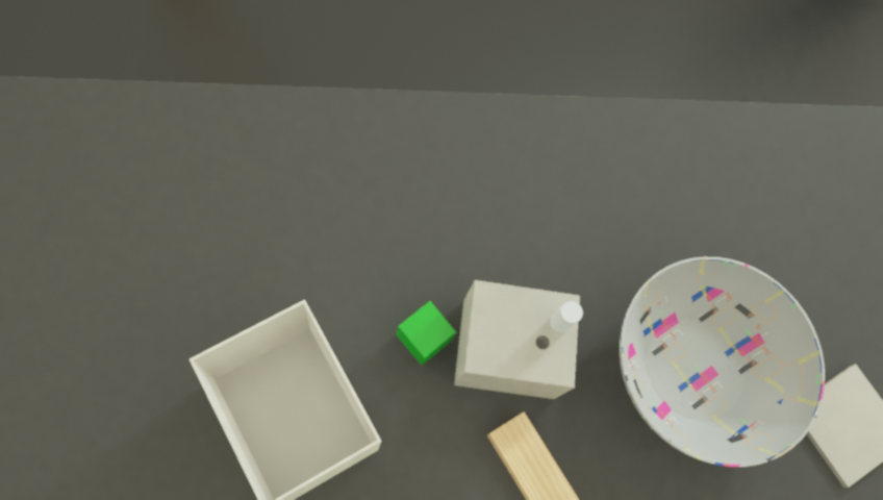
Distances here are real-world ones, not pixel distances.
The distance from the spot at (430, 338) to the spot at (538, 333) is 3.5 inches.
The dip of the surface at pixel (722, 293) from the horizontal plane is 49°.
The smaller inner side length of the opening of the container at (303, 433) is 3.4 inches.
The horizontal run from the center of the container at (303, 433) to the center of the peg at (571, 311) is 8.6 inches.
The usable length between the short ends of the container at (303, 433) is 4.5 inches.
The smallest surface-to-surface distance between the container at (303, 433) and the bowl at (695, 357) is 7.8 inches.
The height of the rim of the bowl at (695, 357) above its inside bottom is 2.1 inches.
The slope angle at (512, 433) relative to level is 0°.
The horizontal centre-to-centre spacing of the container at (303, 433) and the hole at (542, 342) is 7.9 inches.
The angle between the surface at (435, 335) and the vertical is 90°.
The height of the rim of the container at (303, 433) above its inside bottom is 3.4 inches.
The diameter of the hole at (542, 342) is 0.5 inches.
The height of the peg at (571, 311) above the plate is 1.4 inches.
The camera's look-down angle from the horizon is 70°.
